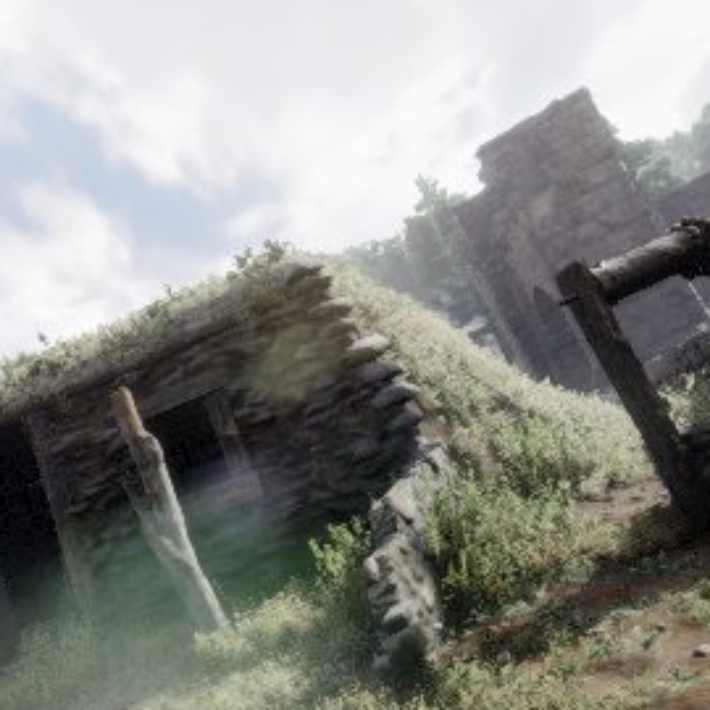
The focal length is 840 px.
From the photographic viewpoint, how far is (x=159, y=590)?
823cm

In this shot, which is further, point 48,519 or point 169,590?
point 48,519

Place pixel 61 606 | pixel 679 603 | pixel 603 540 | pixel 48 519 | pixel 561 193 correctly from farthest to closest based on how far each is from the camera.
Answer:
pixel 561 193 → pixel 48 519 → pixel 61 606 → pixel 603 540 → pixel 679 603

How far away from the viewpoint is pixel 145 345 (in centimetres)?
847

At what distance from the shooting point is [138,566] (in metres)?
8.32

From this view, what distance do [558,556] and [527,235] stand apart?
65.2 ft

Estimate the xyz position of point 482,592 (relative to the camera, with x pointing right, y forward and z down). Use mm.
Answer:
(789, 5352, 1535)

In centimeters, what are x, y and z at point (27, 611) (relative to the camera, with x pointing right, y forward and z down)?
(-469, 1131, 368)

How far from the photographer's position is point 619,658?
159 inches

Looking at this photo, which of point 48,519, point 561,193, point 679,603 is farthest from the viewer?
point 561,193

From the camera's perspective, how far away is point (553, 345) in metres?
28.6

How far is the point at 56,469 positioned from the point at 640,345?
17.8m

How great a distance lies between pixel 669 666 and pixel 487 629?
132cm

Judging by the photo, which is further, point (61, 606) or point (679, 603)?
point (61, 606)

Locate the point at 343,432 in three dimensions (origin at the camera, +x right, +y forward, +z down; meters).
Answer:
(-0.14, 7.84, 0.76)

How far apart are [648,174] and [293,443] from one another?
116 feet

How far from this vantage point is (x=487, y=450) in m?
8.15

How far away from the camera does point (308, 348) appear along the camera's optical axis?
794 centimetres

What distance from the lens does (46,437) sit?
28.1 feet

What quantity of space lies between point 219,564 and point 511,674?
438 cm

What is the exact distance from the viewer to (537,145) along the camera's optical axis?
3151cm

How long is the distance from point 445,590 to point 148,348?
4301mm

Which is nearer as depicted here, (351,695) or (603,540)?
(351,695)
